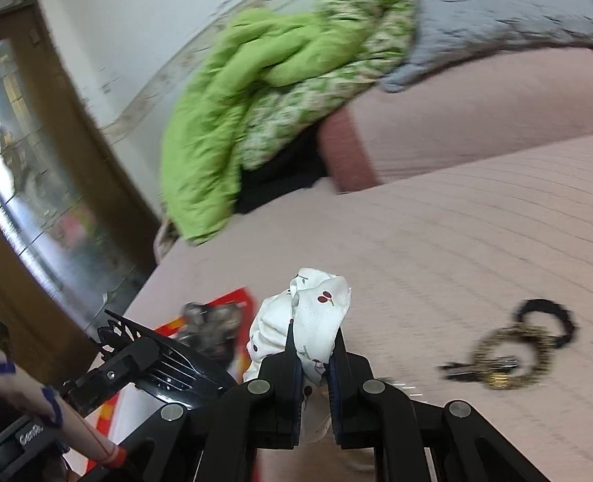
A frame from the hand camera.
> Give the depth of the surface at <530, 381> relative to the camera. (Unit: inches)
5.1 inches.
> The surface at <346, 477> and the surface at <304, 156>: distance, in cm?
60.7 centimeters.
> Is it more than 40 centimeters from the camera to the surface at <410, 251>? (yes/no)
No.
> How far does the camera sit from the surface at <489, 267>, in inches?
9.3 inches.
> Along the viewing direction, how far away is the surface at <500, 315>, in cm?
19.0 centimeters.
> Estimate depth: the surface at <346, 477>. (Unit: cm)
14.5 centimeters.
